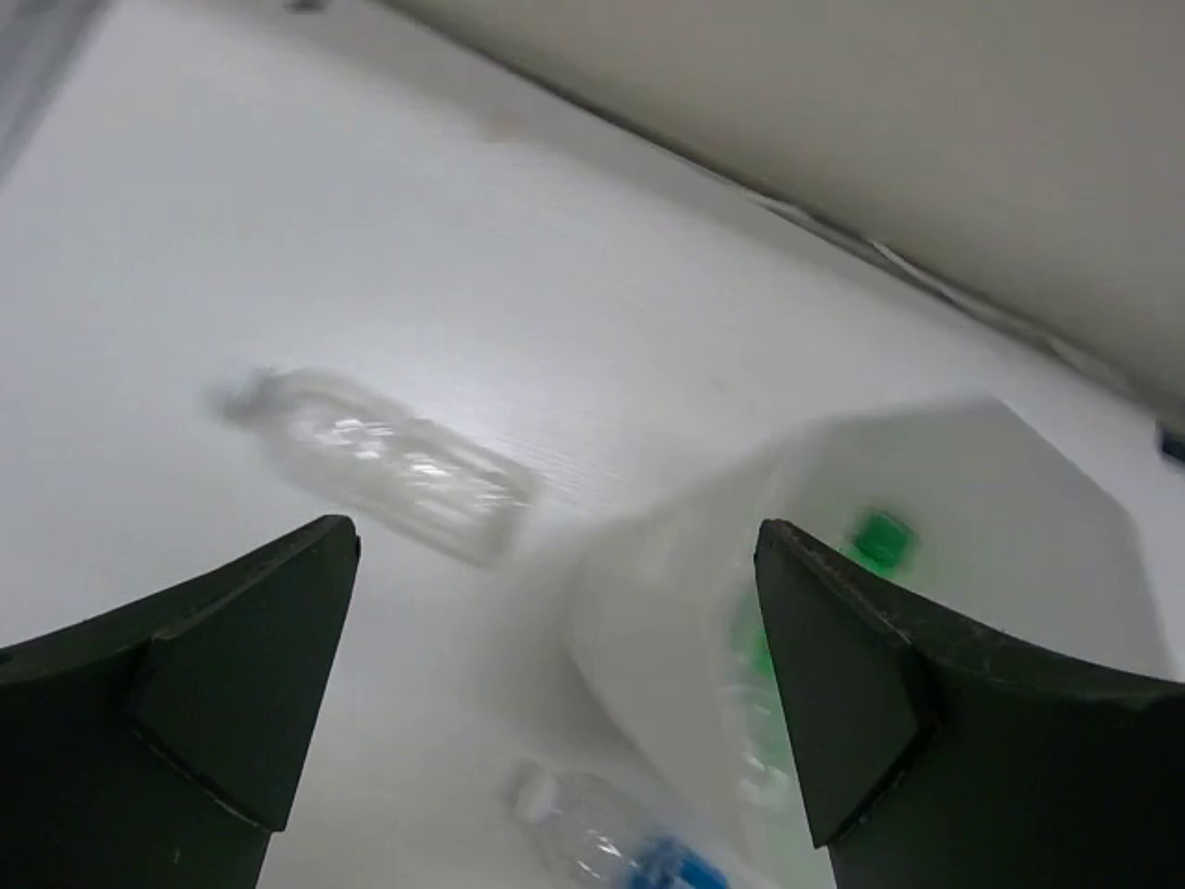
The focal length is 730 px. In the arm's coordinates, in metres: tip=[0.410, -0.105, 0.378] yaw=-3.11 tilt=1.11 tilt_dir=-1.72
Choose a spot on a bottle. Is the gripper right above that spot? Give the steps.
Bottle: at (595, 838)
Spot straight below the gripper: (396, 577)
Offset right in the image ≈ 0.140 m
Offset up in the image ≈ -0.175 m
Image right, in the arm's axes = (cos(yaw), sin(yaw)) = (cos(-3.11), sin(-3.11)) = (-1.000, -0.032)
Image up, in the arm's axes = (-sin(yaw), cos(yaw)) = (0.032, -1.000)
Move = offset right × image right + offset up × image up = 0.140 × (-1.000, -0.032) + (-0.175) × (0.032, -1.000) = (-0.146, 0.171) m
Target = tip + move = (0.410, -0.105) + (-0.146, 0.171) = (0.264, 0.066) m
Distance to move = √((-0.146)² + 0.171²) = 0.225 m
Lined up (within 0.02 m)? 0.225 ≥ 0.02, so no
